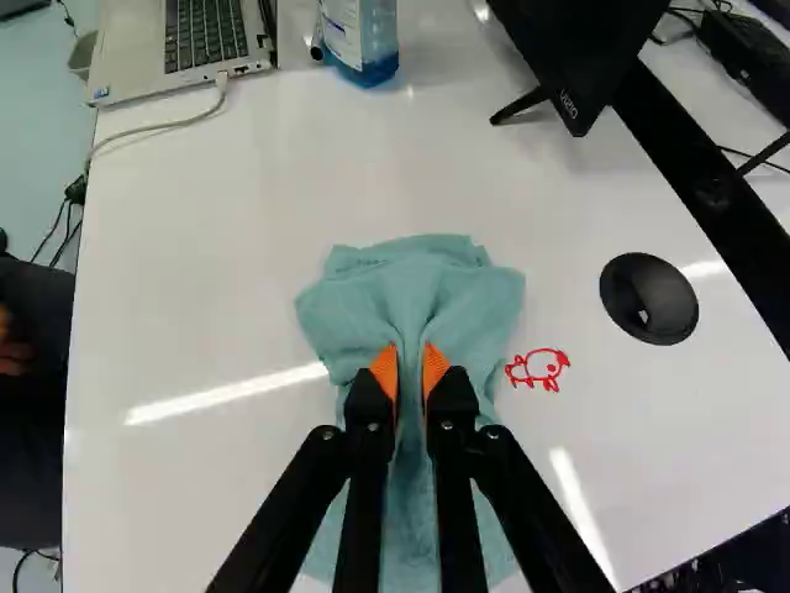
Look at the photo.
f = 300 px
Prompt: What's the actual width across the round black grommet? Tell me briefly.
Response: I'd estimate 91 mm.

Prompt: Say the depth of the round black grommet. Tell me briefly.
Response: Around 263 mm.

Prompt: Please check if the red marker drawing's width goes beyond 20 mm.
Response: Yes

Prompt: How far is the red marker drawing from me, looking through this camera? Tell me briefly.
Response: I'd estimate 241 mm.

